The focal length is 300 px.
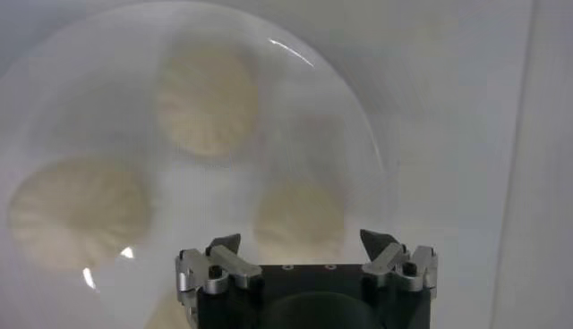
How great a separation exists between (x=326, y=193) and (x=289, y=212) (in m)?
0.037

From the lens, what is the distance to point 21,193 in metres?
0.206

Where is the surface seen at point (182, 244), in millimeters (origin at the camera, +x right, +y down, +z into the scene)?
(-87, 61, 241)

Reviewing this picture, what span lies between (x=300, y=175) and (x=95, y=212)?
0.540ft

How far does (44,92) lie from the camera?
20.2cm

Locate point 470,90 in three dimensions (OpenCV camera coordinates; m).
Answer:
(0.194, -0.085, 0.312)

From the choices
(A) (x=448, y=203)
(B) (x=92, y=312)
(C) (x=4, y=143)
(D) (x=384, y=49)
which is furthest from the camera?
(A) (x=448, y=203)

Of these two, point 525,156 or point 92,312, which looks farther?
point 525,156

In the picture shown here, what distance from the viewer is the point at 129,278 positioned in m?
0.232

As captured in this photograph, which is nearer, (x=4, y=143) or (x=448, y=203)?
(x=4, y=143)

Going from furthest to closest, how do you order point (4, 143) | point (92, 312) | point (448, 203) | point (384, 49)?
point (448, 203)
point (384, 49)
point (92, 312)
point (4, 143)

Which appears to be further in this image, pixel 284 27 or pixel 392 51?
pixel 392 51

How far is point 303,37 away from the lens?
0.263m

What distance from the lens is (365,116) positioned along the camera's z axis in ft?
0.923

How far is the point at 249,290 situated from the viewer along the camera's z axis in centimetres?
14.6

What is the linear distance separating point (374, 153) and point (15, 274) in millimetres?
291

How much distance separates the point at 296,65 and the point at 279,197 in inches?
4.40

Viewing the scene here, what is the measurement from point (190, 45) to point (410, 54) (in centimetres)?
20.9

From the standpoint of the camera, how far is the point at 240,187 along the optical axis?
0.250m

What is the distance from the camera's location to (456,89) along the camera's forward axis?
307 mm

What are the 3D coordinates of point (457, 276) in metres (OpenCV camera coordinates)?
(0.187, 0.118, 0.323)

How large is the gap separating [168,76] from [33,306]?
0.195 metres

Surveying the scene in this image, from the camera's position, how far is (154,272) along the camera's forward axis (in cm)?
23.6
